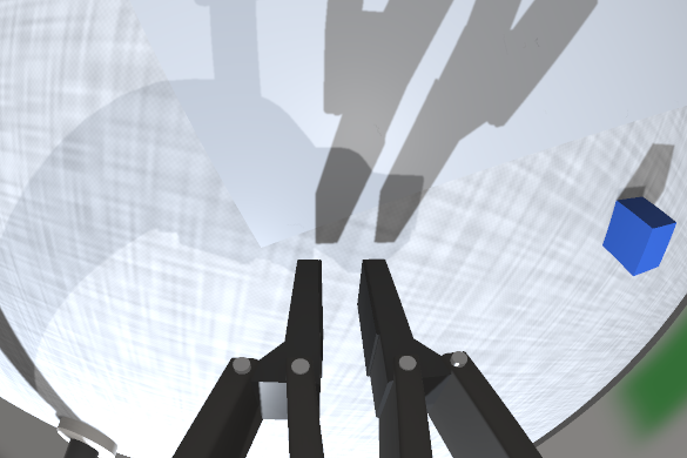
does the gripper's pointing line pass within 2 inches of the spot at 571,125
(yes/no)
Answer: No.
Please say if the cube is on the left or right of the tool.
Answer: right
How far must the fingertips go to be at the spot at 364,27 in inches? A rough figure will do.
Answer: 4
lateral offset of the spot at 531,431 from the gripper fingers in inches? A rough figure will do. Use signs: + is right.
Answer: 11
